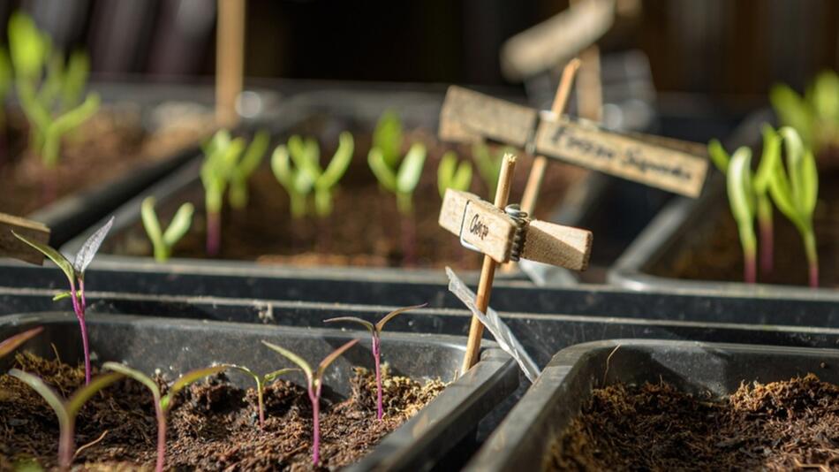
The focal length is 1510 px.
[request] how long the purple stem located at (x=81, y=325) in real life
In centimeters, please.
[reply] 2.6
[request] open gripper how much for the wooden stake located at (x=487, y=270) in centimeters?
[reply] 0.4
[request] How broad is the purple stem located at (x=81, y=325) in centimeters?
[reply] 0.2
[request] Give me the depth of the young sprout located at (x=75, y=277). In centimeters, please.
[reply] 39.6
